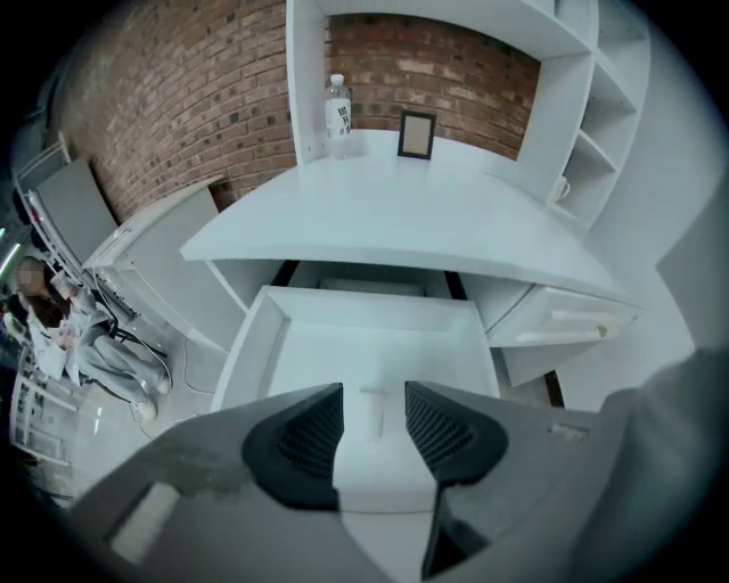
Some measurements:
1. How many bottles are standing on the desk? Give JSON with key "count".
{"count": 1}
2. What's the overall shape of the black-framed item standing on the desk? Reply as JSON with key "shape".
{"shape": "rectangular"}
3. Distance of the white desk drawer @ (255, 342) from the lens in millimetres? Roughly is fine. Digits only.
215
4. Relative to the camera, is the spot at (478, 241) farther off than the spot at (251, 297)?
No.
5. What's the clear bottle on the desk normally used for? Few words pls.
holding a drink
